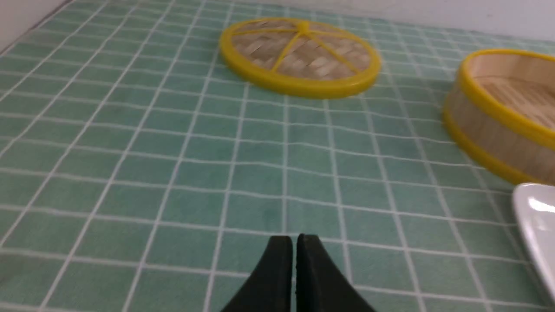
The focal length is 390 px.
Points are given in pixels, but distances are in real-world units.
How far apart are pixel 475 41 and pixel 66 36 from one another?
66.3 centimetres

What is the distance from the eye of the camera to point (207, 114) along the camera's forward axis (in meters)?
0.422

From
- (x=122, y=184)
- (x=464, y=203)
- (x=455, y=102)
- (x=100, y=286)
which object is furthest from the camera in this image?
(x=455, y=102)

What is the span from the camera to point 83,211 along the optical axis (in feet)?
0.979

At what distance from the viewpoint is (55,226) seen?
28.5 centimetres

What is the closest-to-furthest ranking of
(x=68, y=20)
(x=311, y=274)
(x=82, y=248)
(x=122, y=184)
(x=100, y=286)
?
(x=311, y=274)
(x=100, y=286)
(x=82, y=248)
(x=122, y=184)
(x=68, y=20)

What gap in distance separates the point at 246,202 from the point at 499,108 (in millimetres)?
258

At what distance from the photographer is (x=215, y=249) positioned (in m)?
0.287

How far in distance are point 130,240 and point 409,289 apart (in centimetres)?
20.3

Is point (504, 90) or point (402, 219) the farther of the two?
point (504, 90)

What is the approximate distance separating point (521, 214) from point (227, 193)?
242 mm

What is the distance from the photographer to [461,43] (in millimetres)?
691

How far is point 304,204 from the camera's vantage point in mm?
334

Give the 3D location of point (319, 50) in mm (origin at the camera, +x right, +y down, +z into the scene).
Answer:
(53, -146, 515)

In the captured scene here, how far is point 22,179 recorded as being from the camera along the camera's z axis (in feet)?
1.036

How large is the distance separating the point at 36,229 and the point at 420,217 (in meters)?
0.301

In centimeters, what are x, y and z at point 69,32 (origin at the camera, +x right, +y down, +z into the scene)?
(-28.2, -17.2, 52.7)

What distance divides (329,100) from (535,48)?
0.508 metres

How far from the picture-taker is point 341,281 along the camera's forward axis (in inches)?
3.47

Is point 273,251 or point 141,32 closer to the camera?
point 273,251

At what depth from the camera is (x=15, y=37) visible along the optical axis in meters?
0.500

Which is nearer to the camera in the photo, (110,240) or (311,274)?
(311,274)

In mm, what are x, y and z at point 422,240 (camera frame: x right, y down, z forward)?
(115, 65, 318)
